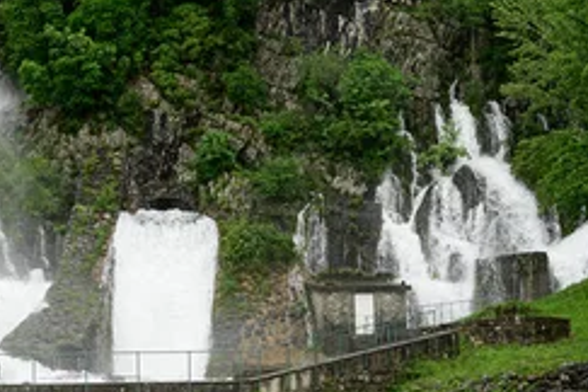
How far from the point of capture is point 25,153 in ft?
191

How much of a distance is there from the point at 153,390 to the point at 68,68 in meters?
24.6

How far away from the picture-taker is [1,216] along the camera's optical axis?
55.5m

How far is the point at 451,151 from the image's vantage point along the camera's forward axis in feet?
185

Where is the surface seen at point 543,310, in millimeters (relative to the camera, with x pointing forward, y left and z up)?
(47475, -8582, -3966)

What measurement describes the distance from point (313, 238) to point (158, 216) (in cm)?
606

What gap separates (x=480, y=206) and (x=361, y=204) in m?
4.76

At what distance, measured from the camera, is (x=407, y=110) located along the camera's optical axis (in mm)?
58337

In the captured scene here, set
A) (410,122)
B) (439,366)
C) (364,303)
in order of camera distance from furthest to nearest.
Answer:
1. (410,122)
2. (364,303)
3. (439,366)

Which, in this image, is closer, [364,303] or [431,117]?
[364,303]

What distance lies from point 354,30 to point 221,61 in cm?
623

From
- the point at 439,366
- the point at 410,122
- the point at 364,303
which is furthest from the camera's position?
the point at 410,122

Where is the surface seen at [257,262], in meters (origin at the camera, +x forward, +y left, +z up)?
(50.93, 1.35, -2.47)

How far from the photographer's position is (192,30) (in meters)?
60.7

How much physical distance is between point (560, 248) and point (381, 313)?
29.7 feet

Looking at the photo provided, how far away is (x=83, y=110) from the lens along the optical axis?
193ft

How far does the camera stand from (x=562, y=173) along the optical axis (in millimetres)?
39256

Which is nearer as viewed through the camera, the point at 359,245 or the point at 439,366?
the point at 439,366

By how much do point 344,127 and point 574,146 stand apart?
18.4 meters

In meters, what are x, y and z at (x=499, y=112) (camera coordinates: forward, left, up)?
(59.70, -8.87, 3.60)

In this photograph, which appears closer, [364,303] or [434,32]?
[364,303]

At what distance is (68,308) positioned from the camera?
49732 millimetres

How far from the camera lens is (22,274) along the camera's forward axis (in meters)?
54.3
